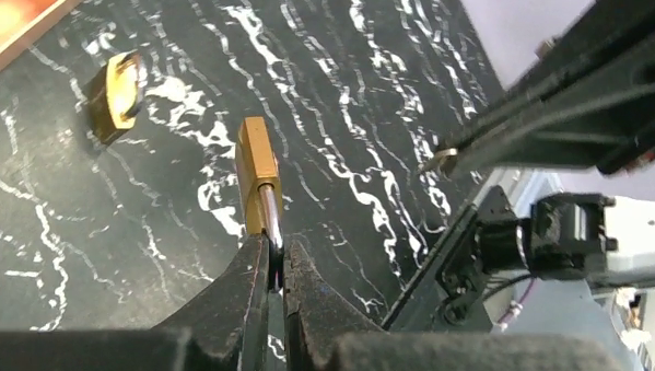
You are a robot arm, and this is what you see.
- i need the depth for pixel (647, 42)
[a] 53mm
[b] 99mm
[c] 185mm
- [c] 185mm
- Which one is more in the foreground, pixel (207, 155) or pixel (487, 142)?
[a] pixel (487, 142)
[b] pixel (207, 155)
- [a] pixel (487, 142)
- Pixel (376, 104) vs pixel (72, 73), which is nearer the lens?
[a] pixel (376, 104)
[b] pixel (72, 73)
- [b] pixel (72, 73)
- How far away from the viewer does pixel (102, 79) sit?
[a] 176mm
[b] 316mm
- [b] 316mm
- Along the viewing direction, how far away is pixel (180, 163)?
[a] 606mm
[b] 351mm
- [b] 351mm
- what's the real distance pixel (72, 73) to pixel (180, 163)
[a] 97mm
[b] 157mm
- [a] 97mm
